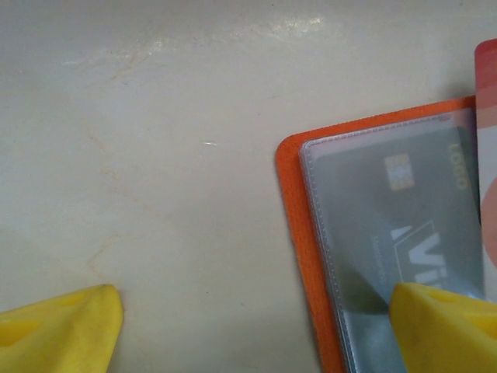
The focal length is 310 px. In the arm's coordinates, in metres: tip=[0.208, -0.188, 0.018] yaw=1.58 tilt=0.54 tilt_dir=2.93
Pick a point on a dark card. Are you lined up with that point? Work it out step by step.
Dark card: at (404, 210)
Going straight down, the gripper lands at: (251, 294)
Error right in the picture ≈ 0.050 m
Error up in the picture ≈ 0.028 m
Picture right, in the arm's axes = (cos(yaw), sin(yaw)) = (cos(1.58), sin(1.58)) = (-0.009, 1.000)
Picture up, in the arm's axes = (-sin(yaw), cos(yaw)) = (-1.000, -0.009)
Move = error right · picture right + error up · picture up = 0.050 · (-0.009, 1.000) + 0.028 · (-1.000, -0.009) = (-0.028, 0.050) m
Goal = tip + move = (0.208, -0.188) + (-0.028, 0.050) = (0.180, -0.138) m
Distance to move = √((-0.028)² + 0.050²) = 0.057 m
Lined up (within 0.02 m)? 0.057 ≥ 0.02, so no
